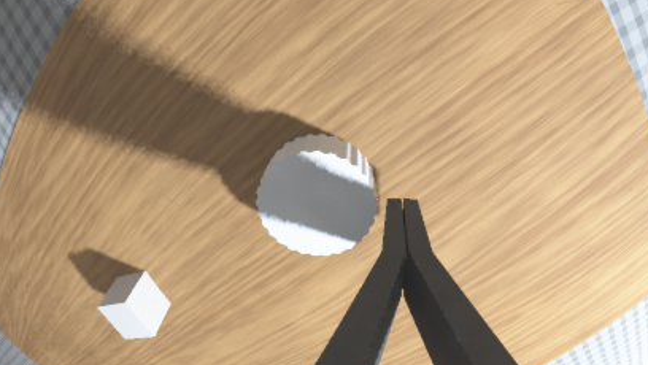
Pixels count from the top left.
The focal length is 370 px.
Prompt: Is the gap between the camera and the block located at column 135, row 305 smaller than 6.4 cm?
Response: No.

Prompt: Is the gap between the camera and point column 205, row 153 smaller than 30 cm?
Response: Yes.

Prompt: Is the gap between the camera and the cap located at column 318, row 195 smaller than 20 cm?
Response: Yes.

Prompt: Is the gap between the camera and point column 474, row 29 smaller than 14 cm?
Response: Yes.

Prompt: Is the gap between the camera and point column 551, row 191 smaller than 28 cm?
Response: Yes.

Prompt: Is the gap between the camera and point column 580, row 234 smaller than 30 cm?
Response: Yes.

